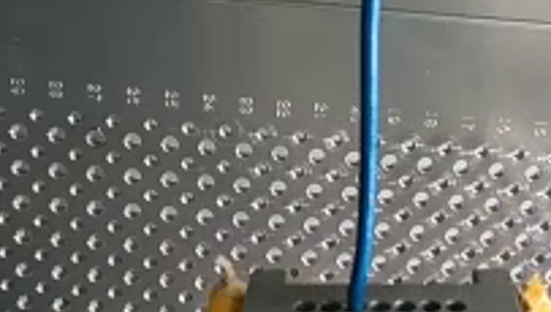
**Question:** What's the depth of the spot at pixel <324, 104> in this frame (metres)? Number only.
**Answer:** 0.439

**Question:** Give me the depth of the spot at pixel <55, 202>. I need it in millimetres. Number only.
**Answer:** 468

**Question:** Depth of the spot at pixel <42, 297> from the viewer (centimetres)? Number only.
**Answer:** 48.3

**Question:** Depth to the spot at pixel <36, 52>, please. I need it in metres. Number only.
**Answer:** 0.447

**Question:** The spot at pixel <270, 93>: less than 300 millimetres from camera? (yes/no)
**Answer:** No

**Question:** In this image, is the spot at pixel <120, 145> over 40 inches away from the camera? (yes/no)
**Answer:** No

